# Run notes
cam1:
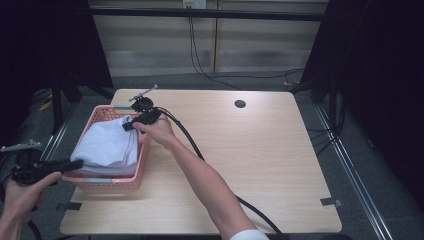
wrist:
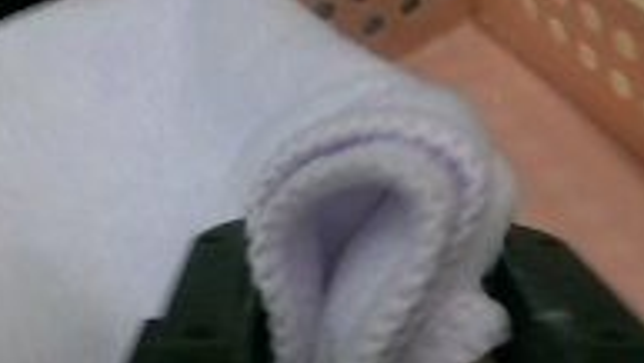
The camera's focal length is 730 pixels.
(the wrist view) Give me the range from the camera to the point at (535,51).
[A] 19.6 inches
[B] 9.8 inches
B
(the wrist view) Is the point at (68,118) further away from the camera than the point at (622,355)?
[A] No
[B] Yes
B
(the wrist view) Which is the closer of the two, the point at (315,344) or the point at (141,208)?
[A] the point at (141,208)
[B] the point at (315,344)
B
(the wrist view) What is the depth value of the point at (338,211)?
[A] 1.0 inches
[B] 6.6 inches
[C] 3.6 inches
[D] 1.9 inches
C
